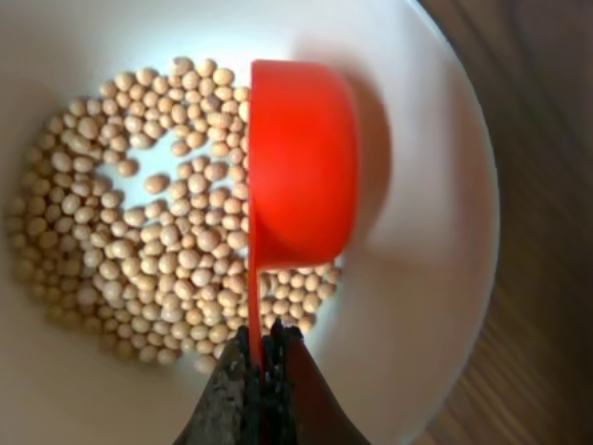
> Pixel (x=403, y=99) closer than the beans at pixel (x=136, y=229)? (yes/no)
yes
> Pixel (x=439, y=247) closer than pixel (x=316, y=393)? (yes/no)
no
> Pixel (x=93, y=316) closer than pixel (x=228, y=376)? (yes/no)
no
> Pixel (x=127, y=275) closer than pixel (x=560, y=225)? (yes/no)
yes
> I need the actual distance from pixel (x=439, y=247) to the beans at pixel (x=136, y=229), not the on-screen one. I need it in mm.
approximately 109 millimetres
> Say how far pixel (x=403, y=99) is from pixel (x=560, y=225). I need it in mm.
approximately 154 millimetres
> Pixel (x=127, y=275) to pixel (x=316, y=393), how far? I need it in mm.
approximately 115 millimetres
